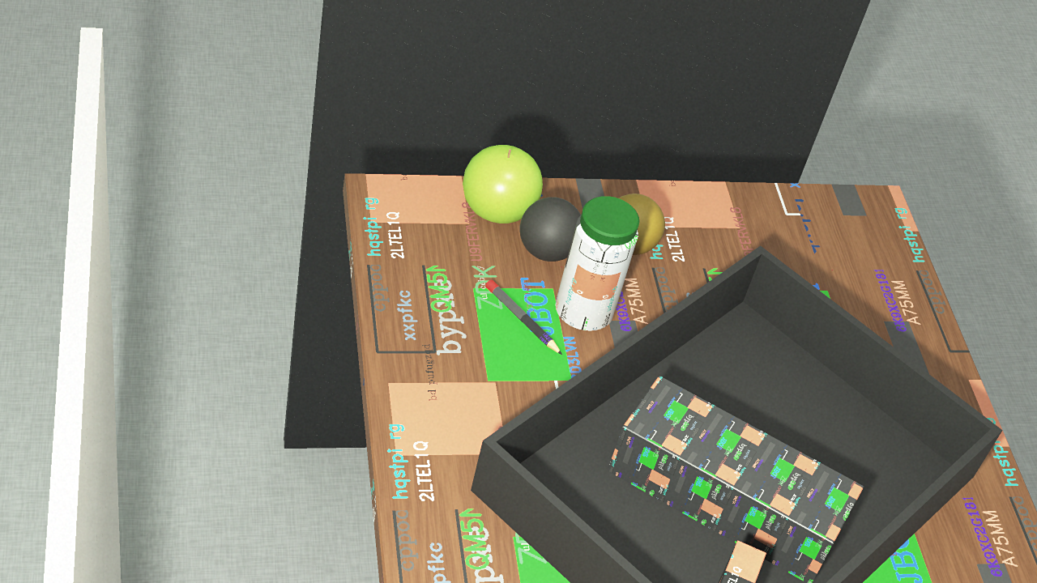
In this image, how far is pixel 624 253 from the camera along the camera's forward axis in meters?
1.53

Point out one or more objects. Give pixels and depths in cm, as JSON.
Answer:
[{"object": "ball", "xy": [548, 228], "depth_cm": 162.7}, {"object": "pencil", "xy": [522, 316], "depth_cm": 160.5}]

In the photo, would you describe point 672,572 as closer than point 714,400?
Yes

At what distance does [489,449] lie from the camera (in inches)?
55.33

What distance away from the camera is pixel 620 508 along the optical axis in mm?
1470

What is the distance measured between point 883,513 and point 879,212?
1.398ft

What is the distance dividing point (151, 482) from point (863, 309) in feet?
3.83

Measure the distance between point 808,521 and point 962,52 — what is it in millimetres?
2284

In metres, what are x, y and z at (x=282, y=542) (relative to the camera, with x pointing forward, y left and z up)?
(2.349, 0.345, -0.367)

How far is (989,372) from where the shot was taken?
111.00 inches

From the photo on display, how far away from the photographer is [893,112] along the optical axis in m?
3.28

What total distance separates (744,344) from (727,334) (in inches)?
0.78

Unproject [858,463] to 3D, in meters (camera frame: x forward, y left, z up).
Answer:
(1.553, -0.329, -0.166)

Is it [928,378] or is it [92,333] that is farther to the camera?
[928,378]

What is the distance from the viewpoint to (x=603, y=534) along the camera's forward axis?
1.45 m

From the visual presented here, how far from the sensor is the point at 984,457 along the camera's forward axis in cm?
154.2

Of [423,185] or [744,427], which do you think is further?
[423,185]

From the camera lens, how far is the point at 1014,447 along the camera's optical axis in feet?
8.88
